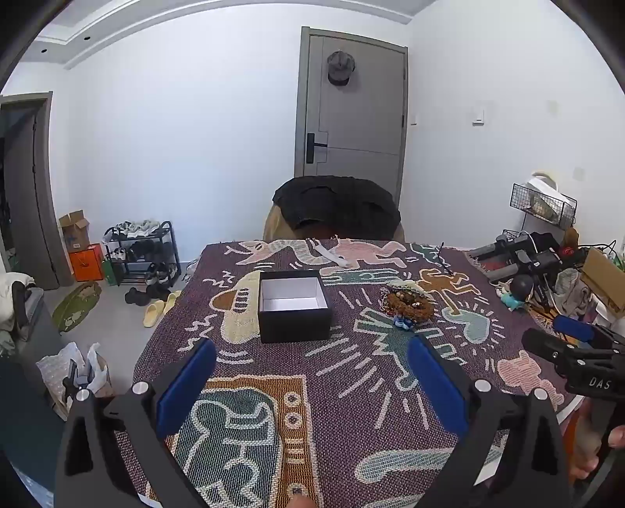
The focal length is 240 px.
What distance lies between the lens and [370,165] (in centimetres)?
177.0

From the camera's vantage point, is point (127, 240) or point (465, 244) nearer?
point (465, 244)

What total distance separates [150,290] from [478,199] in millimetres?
2270

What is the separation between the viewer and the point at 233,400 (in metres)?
0.248

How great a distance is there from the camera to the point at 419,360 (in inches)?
3.78

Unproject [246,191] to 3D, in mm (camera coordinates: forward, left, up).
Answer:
(1743, 512, 587)

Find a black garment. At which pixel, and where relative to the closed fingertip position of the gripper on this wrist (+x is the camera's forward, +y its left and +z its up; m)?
(338,207), offset (0.716, -0.093, 0.251)

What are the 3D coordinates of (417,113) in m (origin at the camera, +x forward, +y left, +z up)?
(1.433, -0.801, 1.184)

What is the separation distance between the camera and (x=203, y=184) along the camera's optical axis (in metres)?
1.654

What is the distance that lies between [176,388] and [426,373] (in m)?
0.100

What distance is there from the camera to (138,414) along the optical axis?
50 mm

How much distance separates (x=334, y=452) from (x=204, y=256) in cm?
53.1

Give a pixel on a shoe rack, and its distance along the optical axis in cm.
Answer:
[143,250], 160.3 cm

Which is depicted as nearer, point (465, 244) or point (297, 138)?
point (465, 244)

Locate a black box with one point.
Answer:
(294,309)

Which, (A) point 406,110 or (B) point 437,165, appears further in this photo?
(A) point 406,110

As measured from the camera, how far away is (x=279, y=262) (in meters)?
0.585

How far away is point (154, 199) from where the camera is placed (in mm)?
1617

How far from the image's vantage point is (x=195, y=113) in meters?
1.373

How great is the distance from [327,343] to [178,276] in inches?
75.13
